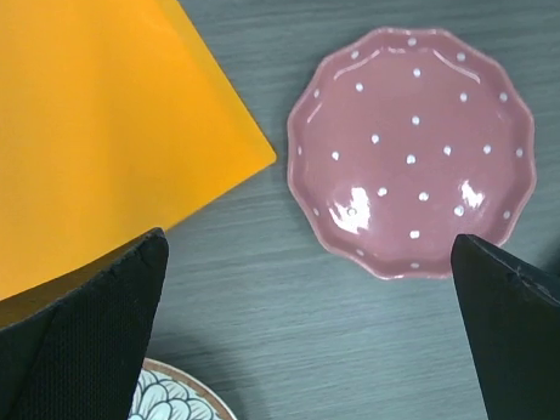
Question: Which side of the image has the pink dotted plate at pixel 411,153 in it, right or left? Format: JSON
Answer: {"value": "right"}

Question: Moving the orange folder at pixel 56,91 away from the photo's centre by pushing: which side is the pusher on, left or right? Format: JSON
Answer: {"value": "right"}

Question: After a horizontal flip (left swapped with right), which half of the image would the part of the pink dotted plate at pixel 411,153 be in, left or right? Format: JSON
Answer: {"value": "left"}

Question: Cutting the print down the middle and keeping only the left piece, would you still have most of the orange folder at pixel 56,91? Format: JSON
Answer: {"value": "yes"}

